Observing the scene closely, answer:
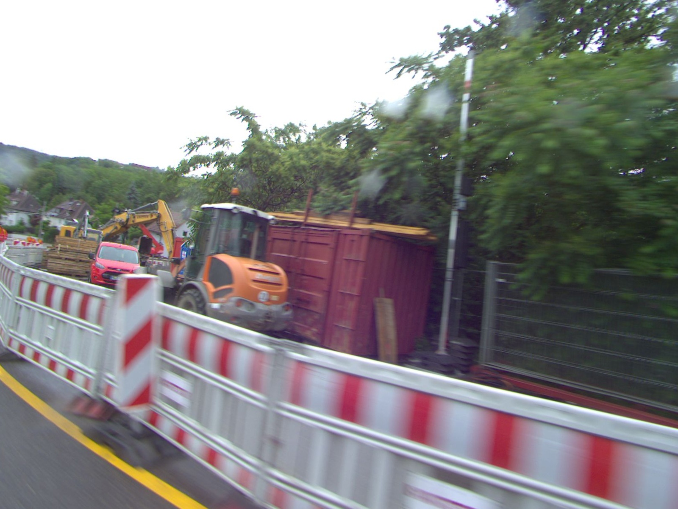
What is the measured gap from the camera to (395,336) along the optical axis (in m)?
8.00

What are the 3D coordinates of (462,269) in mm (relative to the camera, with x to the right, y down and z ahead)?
(2598, 301, 8900)

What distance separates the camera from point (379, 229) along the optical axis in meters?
8.19

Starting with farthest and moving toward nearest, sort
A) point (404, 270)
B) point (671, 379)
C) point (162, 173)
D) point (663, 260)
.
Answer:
point (162, 173), point (404, 270), point (671, 379), point (663, 260)

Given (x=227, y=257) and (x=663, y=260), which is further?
(x=227, y=257)

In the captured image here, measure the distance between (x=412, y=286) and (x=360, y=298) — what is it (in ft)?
5.22

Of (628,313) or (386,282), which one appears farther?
(386,282)

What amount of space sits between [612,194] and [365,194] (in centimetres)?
432

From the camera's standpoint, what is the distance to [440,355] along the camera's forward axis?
7742mm

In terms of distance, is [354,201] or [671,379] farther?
[354,201]

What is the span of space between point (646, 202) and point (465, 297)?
379 centimetres

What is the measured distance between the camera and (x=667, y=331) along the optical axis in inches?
244

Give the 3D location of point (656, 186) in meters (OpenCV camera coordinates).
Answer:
(4.53, -0.93, 6.20)

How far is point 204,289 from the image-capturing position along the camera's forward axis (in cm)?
748

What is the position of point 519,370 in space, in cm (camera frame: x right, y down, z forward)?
(315, 195, 738)

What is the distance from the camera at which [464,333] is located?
9.27 meters

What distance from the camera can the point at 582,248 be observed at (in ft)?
21.4

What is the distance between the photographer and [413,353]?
28.9 ft

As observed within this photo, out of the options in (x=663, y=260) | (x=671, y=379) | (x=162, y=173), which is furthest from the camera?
(x=162, y=173)

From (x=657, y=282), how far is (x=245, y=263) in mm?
7181

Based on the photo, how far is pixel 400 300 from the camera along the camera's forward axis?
839 centimetres

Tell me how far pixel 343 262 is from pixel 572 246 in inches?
149

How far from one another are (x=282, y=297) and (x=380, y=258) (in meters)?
1.98
